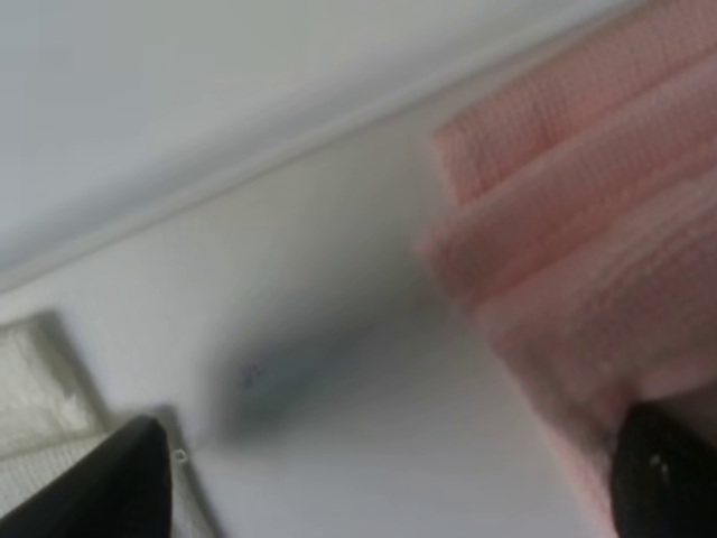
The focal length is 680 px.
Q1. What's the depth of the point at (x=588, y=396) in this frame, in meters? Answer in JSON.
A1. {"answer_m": 0.116}

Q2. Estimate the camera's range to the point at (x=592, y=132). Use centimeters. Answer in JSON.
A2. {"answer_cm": 10.8}

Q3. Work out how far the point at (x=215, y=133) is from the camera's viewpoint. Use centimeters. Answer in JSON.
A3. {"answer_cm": 11.7}

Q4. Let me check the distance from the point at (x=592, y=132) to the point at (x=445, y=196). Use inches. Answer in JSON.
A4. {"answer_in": 1.0}

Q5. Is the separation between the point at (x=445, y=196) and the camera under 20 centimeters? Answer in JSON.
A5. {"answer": true}

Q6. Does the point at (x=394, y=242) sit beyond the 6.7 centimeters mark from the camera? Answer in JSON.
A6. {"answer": true}

